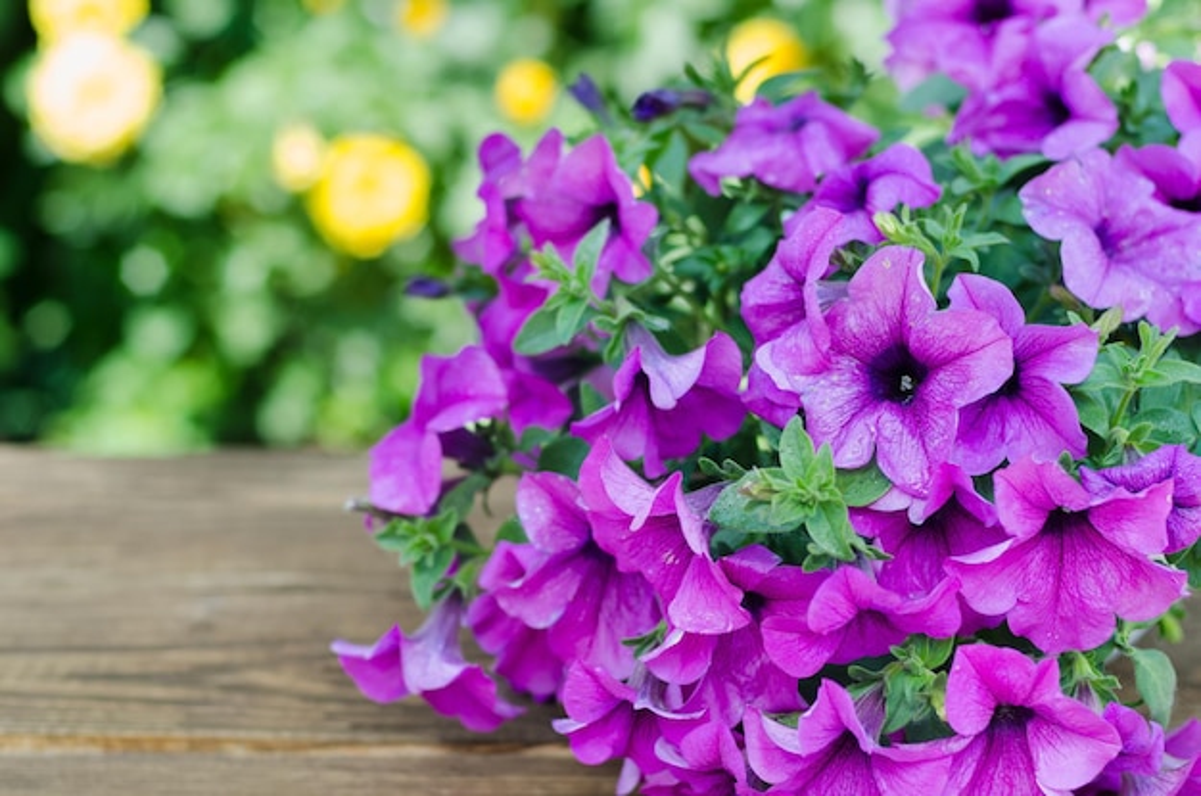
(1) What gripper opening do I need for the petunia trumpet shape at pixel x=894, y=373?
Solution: 5 cm
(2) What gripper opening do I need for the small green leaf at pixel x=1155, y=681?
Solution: 1 cm
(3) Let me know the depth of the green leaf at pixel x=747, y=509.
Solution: 57 cm
